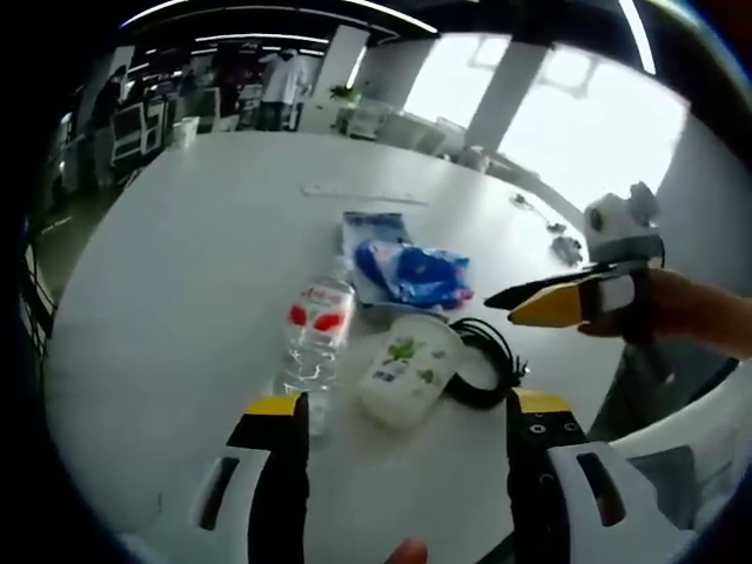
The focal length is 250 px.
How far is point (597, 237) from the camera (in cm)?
17.9
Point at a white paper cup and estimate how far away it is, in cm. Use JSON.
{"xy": [408, 375], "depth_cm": 17.0}
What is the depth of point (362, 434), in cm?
17.8
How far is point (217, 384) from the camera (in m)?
0.155
